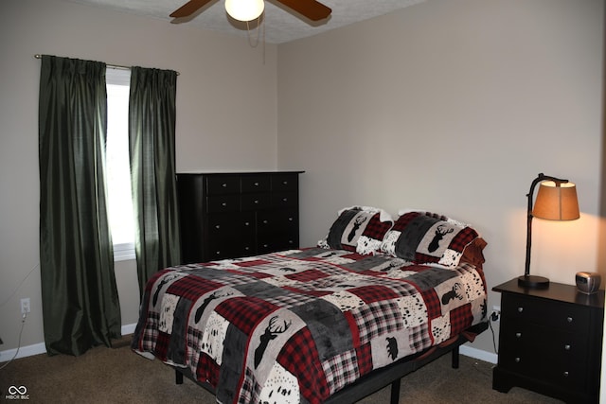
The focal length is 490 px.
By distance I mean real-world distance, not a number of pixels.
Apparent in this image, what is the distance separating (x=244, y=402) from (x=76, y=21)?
3.20 metres

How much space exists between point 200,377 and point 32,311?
6.34ft

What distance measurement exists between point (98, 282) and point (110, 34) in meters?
2.02

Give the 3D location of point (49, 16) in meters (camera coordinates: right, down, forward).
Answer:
(-1.93, -1.41, 3.73)

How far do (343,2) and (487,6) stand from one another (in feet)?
3.53

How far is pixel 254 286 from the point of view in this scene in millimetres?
2855

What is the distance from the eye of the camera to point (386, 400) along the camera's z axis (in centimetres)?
304

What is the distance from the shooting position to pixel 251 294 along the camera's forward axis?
2691mm

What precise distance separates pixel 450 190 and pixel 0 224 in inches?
134

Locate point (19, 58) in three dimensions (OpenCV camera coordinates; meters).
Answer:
(-2.09, -1.06, 3.61)

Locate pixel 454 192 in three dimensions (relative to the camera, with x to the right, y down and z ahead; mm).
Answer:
(1172, -73, 3807)

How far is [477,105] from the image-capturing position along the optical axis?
12.0 ft

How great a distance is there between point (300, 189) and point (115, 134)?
6.20 ft

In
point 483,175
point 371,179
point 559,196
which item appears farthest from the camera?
point 371,179

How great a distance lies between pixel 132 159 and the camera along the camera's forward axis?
4.12 metres

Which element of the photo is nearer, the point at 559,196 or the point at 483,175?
the point at 559,196

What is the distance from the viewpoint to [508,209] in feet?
11.5

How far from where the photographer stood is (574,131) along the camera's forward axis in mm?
3189

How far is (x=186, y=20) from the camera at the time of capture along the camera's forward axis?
169 inches

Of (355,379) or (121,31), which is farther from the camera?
(121,31)

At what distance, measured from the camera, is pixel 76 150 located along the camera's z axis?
3812mm

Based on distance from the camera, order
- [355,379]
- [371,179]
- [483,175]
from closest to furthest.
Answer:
[355,379] → [483,175] → [371,179]

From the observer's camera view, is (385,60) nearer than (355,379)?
No
